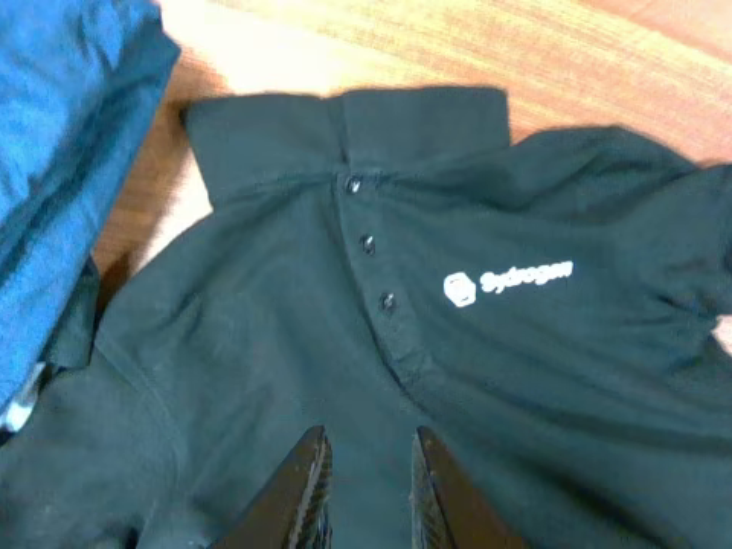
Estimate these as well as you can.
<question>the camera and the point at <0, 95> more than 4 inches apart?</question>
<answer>yes</answer>
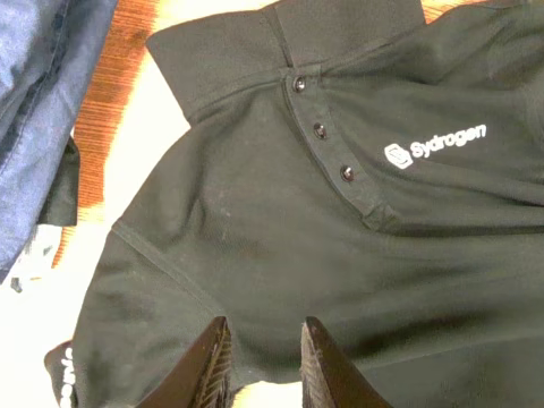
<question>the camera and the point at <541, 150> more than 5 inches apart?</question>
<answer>yes</answer>
